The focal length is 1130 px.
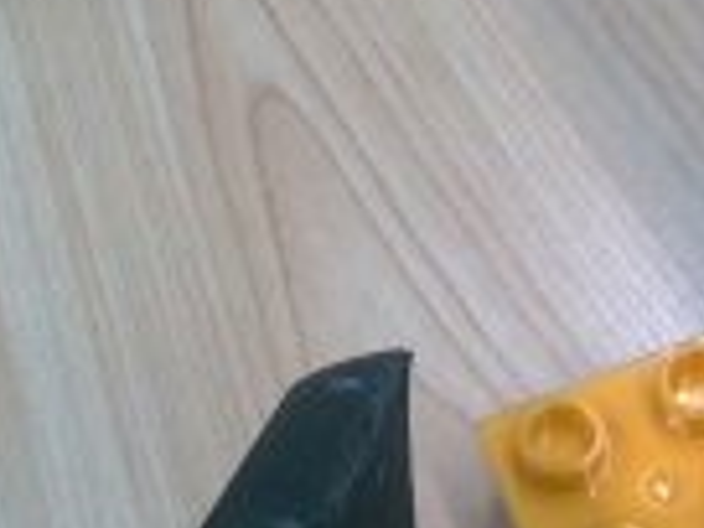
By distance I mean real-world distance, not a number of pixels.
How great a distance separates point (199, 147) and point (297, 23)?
0.029 meters

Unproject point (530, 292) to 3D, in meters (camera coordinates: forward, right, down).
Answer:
(0.153, 0.025, 0.004)

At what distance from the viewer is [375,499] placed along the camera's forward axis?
0.271 feet

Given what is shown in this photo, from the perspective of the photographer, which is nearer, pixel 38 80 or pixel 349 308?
pixel 349 308

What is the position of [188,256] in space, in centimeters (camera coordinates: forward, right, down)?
(17.0, -2.3, -0.1)

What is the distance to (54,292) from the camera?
17.2 cm

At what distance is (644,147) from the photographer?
163 millimetres

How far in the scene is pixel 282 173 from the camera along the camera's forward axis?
0.576 ft

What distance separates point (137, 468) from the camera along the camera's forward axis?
0.495ft

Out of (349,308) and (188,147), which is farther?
(188,147)

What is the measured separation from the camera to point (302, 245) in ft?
0.545

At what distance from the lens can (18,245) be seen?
17.9 centimetres

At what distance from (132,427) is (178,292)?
2.2cm

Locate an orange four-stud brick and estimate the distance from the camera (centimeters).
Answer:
(670, 515), 10.9 centimeters

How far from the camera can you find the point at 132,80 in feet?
0.639

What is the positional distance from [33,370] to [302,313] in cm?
3.8

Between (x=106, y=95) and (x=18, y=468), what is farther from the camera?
(x=106, y=95)

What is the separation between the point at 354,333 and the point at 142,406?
0.097 ft
